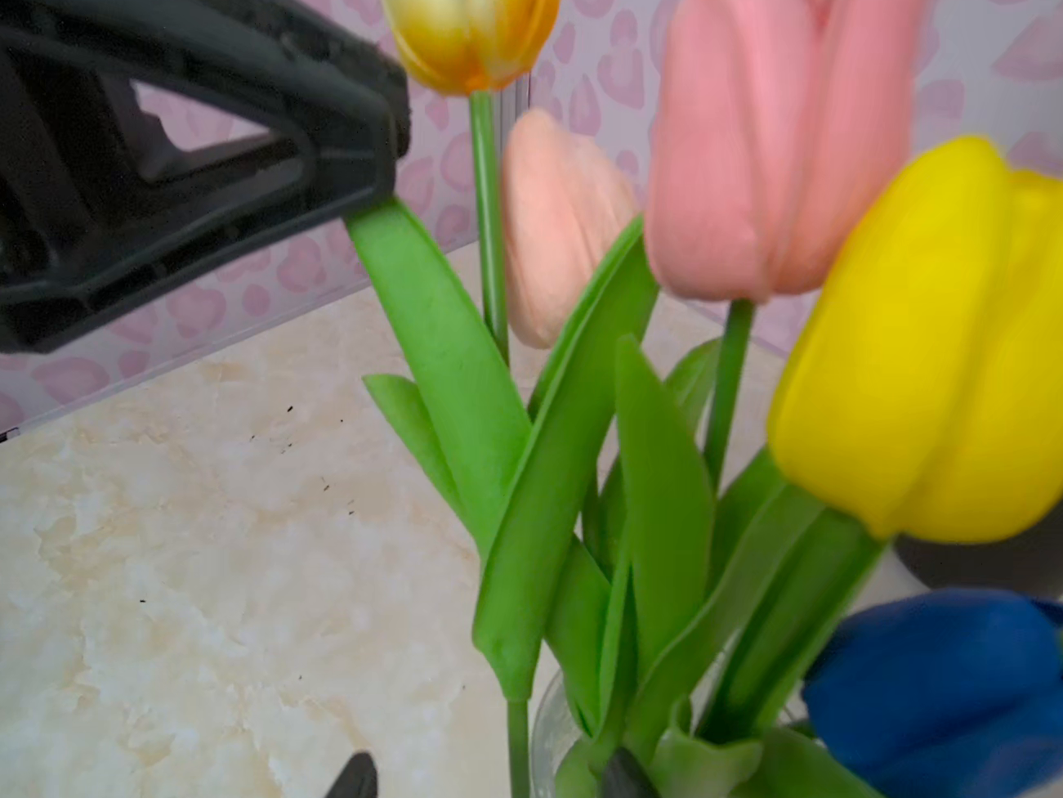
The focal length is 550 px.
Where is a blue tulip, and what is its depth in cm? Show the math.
Location: (950, 708)
Endpoints: (837, 760), (1058, 643)
Size in the image = sqrt((1058 - 837)^2 + (760 - 643)^2) = 250 px
Actual size ≈ 3.6 cm
Depth = focal length * actual size / size in the image = 550 * 3.6 / 250 = 7.9 cm
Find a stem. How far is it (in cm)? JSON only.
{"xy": [493, 181], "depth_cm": 10.8}
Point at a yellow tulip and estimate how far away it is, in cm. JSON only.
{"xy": [934, 415], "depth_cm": 6.2}
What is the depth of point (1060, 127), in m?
0.353
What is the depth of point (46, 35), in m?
0.074
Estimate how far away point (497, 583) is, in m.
0.113
